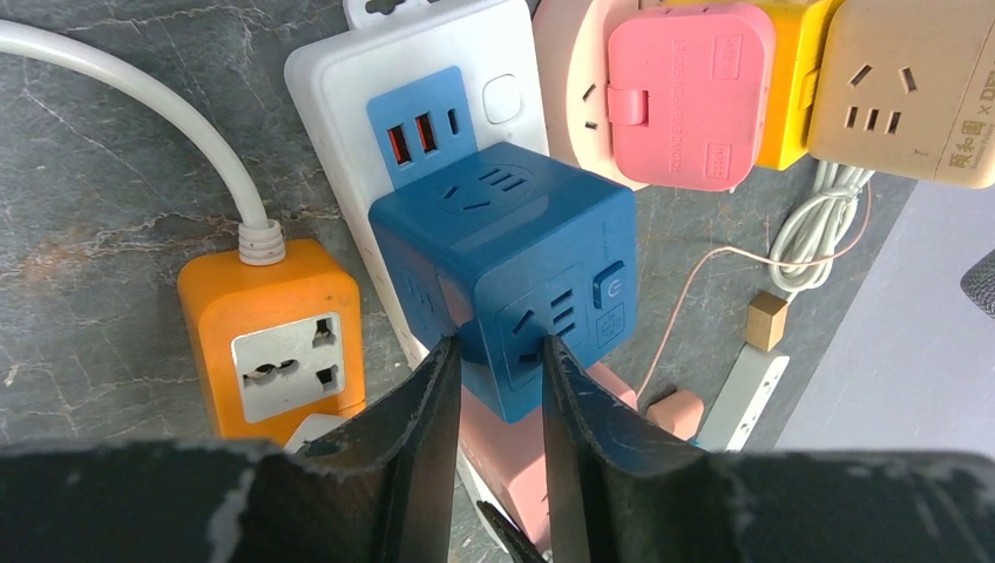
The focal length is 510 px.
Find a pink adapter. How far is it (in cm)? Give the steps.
Pixel: (689, 52)
Edge pixels: (607, 94), (766, 97)
Span in pixels = √((766 - 607)² + (97 - 94)²) = 159 px
Real span ≈ 5.7 cm
Distance from the camera = focal length · real span / span in pixels = 510 · 5.7 / 159 = 18.3 cm
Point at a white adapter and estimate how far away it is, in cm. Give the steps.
Pixel: (758, 370)
Edge pixels: (722, 390), (761, 410)
Span in pixels = √((761 - 722)² + (410 - 390)²) = 44 px
Real span ≈ 4.5 cm
Distance from the camera = focal length · real span / span in pixels = 510 · 4.5 / 44 = 52.2 cm
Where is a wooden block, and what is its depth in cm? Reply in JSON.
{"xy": [769, 307], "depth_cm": 46.0}
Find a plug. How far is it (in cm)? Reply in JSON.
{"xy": [271, 316], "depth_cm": 15.4}
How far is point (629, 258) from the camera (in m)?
0.15
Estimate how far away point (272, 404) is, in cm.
16.7
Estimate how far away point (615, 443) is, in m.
0.07
